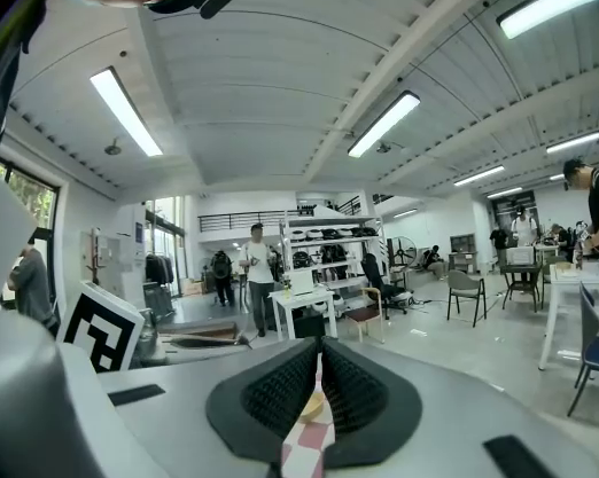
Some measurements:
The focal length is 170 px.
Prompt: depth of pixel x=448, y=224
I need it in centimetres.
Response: About 407.3 cm from the camera.

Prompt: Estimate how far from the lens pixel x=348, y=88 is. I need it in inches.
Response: That's 56.9 in.

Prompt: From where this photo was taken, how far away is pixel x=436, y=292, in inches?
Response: Around 119.9 in.

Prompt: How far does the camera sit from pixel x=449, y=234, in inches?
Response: 158.8 in or so.

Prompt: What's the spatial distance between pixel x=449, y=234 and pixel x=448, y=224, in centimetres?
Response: My estimate is 31.6 cm.

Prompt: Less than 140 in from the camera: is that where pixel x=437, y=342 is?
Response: yes

